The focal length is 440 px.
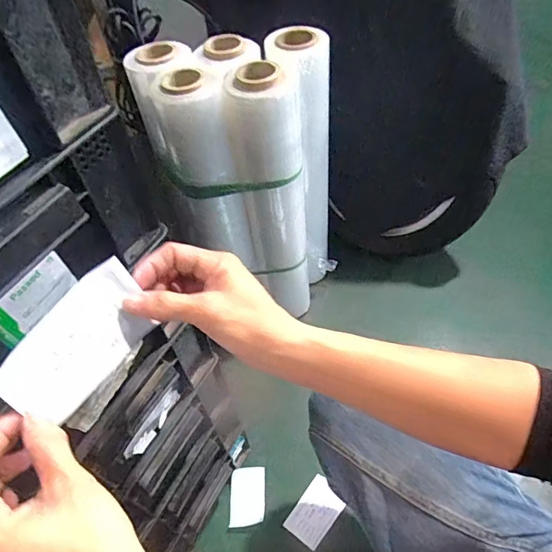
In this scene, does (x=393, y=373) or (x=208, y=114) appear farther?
(x=208, y=114)

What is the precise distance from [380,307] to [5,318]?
0.880 meters

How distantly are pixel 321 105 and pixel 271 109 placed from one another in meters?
0.161

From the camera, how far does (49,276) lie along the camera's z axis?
0.309 metres

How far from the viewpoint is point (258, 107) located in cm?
61.1

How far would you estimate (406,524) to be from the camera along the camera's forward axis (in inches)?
17.43

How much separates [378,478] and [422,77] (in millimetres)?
707

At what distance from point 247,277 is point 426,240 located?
816 millimetres

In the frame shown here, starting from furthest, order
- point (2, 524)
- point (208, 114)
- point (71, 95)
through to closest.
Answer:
point (208, 114) → point (71, 95) → point (2, 524)

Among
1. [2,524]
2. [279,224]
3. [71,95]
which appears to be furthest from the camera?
[279,224]

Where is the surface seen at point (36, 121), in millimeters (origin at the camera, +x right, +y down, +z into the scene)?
(-136, -86, 268)

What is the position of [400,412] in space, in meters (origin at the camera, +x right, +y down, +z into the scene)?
(0.090, 0.098, 0.307)

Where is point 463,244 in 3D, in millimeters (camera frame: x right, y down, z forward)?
(445, -71, 1053)

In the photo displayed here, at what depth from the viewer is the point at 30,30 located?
258mm

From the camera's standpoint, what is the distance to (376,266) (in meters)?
1.049

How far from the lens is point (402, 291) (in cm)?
104.9

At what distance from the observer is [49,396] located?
26.3cm

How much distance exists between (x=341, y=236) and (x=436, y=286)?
0.261m

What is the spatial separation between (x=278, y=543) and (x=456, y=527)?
372 mm

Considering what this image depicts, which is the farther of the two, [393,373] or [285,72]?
[285,72]

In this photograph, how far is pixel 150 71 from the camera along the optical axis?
2.171ft

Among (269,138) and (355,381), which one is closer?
(355,381)

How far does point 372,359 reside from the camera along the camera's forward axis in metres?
0.305
